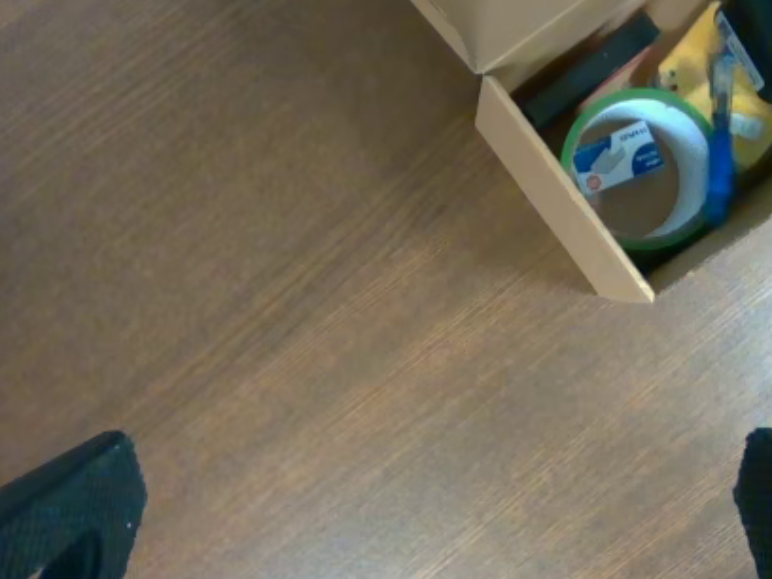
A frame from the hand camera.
Say the robot moves its gripper 42 cm forward in the direction it's pointing. Would the fingertips end up short of where they'd be level with the green tape roll at (649, 106)? Answer in JSON.

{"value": false}

The gripper should back off from the green tape roll at (649, 106); which way should it move sideways? Answer in JSON.

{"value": "left"}

